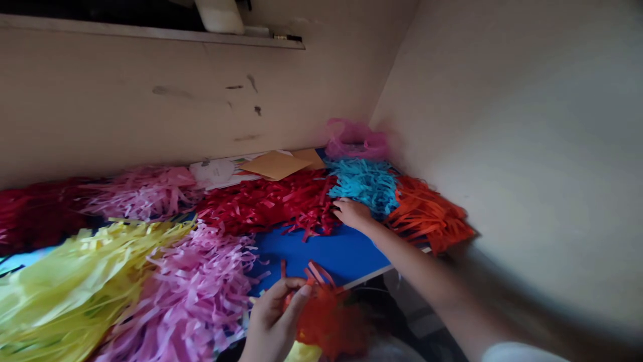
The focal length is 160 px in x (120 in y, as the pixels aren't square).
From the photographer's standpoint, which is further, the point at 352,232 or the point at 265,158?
the point at 265,158

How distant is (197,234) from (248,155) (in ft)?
1.228

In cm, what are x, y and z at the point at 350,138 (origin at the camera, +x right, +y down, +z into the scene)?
(9.9, -21.9, 61.7)

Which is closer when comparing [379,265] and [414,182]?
[379,265]

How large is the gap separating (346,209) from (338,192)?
0.071m

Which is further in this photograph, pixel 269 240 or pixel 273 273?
pixel 269 240

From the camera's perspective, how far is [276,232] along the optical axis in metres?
0.405

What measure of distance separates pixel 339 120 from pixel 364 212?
0.363 meters

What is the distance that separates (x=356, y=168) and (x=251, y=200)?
13.04 inches

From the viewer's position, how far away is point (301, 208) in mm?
425

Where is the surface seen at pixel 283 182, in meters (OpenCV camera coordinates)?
(-0.124, 0.005, 0.470)

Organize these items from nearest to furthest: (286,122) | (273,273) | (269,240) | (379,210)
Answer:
(273,273) → (269,240) → (379,210) → (286,122)

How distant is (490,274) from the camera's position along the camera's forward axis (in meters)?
0.443

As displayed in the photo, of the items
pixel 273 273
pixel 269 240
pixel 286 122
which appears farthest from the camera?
pixel 286 122

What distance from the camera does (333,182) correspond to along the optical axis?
47.9 cm

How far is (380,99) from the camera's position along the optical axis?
0.569 metres

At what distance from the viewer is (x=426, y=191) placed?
0.501 m

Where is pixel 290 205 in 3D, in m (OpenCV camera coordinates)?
(-0.092, 0.088, 0.420)

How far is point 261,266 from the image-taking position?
1.128 ft

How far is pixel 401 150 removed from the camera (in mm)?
573

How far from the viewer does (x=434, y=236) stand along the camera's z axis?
414 millimetres

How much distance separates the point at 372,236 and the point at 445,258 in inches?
16.43

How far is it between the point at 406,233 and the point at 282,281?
326 millimetres
